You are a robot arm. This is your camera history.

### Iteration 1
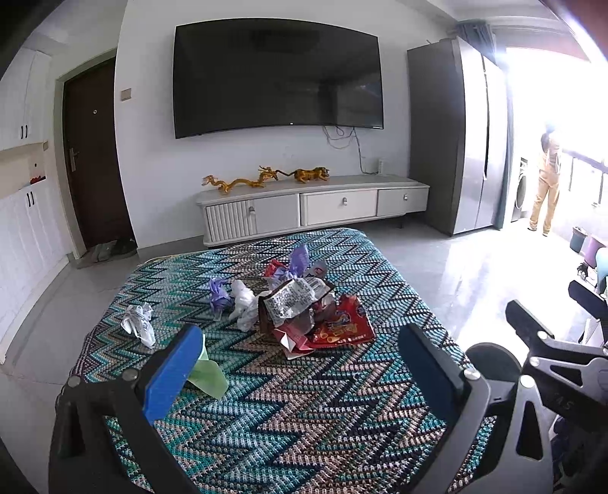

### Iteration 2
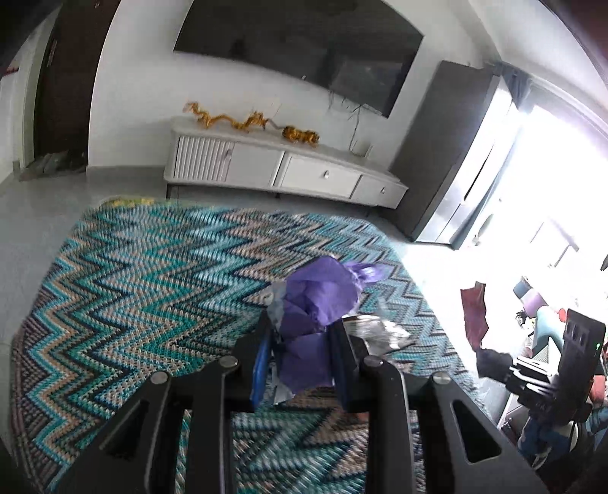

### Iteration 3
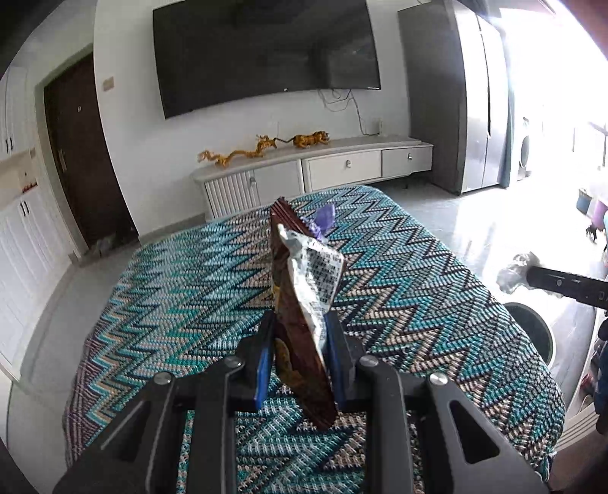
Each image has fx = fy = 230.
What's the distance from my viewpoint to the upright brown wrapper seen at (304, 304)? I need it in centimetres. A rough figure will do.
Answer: It's roughly 9 centimeters from the lens.
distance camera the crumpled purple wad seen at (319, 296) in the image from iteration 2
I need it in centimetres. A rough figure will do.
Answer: Estimated at 11 centimeters.
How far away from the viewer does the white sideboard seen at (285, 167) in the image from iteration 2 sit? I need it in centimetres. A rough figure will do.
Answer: Looks like 127 centimeters.
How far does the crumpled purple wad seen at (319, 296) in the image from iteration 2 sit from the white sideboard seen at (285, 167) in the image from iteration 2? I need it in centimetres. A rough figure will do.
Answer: That's roughly 128 centimeters.
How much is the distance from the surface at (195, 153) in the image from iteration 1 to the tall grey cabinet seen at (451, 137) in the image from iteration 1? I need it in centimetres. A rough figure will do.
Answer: Estimated: 189 centimeters.
